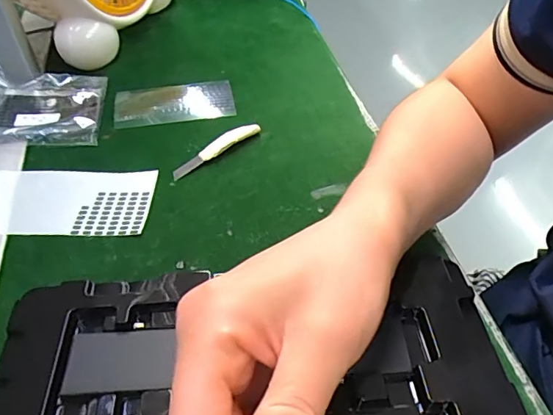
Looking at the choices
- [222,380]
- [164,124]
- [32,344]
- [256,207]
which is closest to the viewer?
[222,380]

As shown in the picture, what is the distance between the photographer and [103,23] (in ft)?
1.499

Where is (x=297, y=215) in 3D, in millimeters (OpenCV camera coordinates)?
(15, 6, 345)

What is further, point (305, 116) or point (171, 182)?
point (305, 116)

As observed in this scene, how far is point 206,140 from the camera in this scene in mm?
401

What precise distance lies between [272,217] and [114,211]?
0.116m

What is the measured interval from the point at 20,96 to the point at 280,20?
0.298m

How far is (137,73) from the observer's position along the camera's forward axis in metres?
0.473

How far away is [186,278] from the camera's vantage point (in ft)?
0.955

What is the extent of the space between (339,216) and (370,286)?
0.148 feet

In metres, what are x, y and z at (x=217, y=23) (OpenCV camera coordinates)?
(-0.069, -0.216, 0.559)

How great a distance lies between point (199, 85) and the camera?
18.11 inches

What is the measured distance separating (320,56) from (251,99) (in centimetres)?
10.7

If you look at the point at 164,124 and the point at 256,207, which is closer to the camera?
the point at 256,207

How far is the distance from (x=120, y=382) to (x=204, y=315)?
13.1 centimetres

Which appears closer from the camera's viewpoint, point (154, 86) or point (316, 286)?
point (316, 286)

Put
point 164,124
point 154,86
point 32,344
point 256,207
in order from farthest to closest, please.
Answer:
point 154,86 → point 164,124 → point 256,207 → point 32,344

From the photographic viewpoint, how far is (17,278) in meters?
0.306

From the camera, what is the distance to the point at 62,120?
0.410 metres

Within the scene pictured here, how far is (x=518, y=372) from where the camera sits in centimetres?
26.2

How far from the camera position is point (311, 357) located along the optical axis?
0.153 metres

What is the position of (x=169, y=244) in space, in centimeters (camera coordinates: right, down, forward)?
(-7.3, 2.5, 32.4)

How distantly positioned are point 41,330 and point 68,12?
12.09 inches
